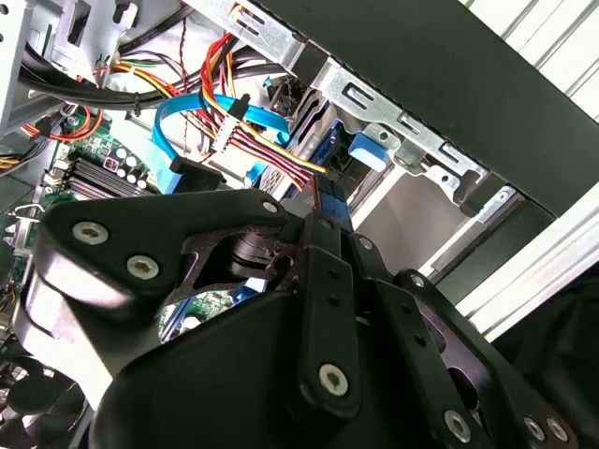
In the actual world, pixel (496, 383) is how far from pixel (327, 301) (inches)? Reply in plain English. A straight line from pixel (496, 383) to pixel (327, 301) would be 1.9 inches long.
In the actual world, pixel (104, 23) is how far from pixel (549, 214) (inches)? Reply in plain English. A straight line from pixel (104, 23) to pixel (549, 214) would be 10.2 inches long.
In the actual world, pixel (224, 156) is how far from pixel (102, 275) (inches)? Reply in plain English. A straight line from pixel (224, 156) to pixel (102, 275) would be 10.4 inches long.
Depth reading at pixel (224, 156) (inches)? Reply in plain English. Pixel (224, 156) has a depth from the camera of 12.5 inches.
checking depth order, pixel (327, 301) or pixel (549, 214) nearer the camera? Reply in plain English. Comparing pixel (327, 301) and pixel (549, 214), the smaller distance from the camera belongs to pixel (327, 301).
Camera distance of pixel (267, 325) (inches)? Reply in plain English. The camera sees pixel (267, 325) at a depth of 3.1 inches.
